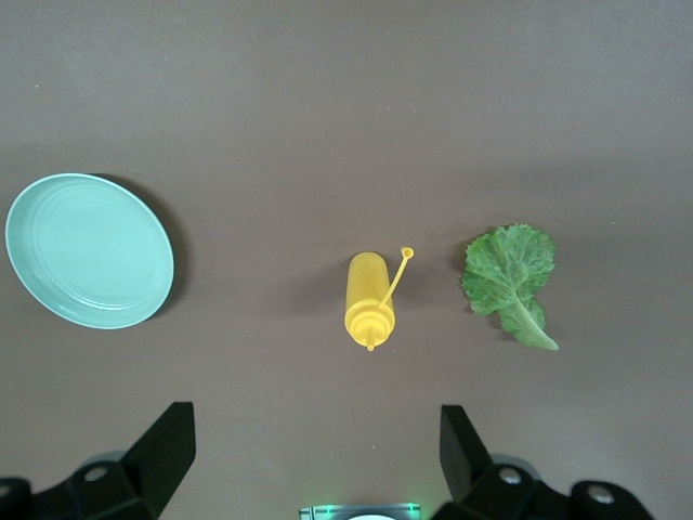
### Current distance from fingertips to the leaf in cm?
39.6

